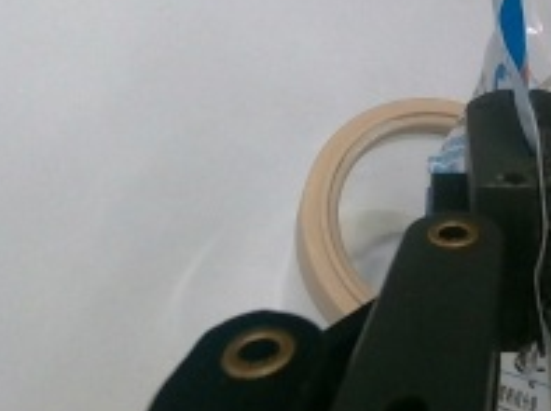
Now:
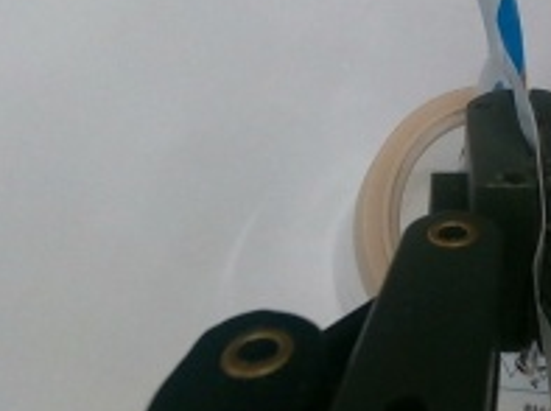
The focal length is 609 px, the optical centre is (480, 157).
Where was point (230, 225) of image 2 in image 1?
[184, 252]
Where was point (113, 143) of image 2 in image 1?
[79, 169]
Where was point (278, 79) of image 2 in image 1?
[247, 122]
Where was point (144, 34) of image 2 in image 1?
[124, 75]
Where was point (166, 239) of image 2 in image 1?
[118, 261]
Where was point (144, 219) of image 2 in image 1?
[98, 241]
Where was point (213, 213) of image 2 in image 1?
[169, 240]
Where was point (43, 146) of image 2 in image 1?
[10, 167]
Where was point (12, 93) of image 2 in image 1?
out of view
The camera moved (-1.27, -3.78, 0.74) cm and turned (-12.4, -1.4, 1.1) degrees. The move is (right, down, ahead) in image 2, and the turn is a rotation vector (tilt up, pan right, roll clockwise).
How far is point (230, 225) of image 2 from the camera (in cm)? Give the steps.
Same point in image 1: (184, 252)
Lens distortion: small
Corrected for the turn = (184, 252) rotated by (12.4, 1.4, -1.1) degrees = (206, 124)
Parallax in y = 124 - 225 = -101 px
Pixels from centre = 124 - 157 = -33 px
Depth = (focal length × move down - pixels from centre × move ahead) / parallax = (609 × (-3.78) - (-33) × 0.74) / (-101) = (-2302.02 - (-24.42)) / (-101) = -2277.6 / (-101) = 22.6 cm
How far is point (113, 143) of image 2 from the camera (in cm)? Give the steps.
Same point in image 1: (79, 169)
Lens distortion: small
Corrected for the turn = (79, 169) rotated by (12.4, 1.4, -1.1) degrees = (92, 44)
Parallax in y = 44 - 143 = -99 px
Pixels from centre = 44 - 157 = -113 px
Depth = (focal length × move down - pixels from centre × move ahead) / parallax = (609 × (-3.78) - (-113) × 0.74) / (-99) = (-2302.02 - (-83.62)) / (-99) = -2218.4 / (-99) = 22.4 cm
